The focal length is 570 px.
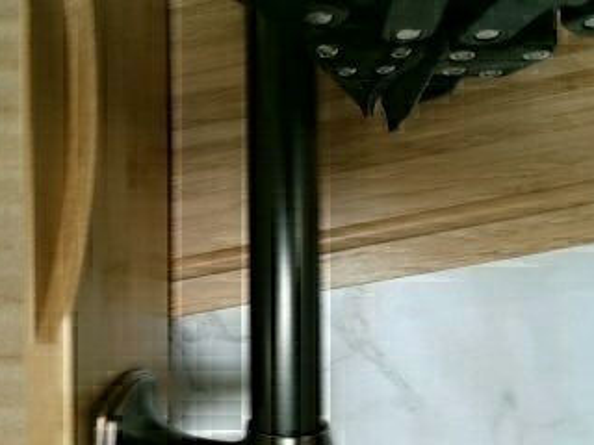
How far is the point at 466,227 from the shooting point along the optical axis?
0.237 meters

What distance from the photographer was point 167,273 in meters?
0.235

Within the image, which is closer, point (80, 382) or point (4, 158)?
point (80, 382)

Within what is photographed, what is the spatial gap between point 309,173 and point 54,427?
94 mm

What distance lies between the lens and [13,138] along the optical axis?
0.224 m

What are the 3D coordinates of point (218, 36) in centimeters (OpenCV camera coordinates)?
(-3.3, -7.8, 23.9)

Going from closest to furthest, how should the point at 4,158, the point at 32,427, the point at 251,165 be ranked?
the point at 32,427, the point at 251,165, the point at 4,158

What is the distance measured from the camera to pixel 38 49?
0.462 feet

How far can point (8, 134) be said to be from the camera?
22.4cm

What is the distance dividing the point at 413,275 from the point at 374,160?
50 mm

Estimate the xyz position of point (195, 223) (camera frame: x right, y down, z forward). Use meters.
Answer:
(-0.043, 0.000, 0.240)

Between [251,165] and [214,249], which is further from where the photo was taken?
[214,249]

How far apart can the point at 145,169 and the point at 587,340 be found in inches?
7.65

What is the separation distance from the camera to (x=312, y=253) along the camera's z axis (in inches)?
6.59

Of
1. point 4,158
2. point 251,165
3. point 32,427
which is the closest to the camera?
point 32,427

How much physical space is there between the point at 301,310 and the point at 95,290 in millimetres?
57

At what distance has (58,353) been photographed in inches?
5.40

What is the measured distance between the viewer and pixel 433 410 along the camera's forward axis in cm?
25.1

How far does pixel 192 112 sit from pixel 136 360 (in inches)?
4.18

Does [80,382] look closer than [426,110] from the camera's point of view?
Yes

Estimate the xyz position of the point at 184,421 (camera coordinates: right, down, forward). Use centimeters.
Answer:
(-5.0, 8.9, 25.5)

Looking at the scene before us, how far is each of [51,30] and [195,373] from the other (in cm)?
16.1

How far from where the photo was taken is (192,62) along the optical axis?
0.785 feet
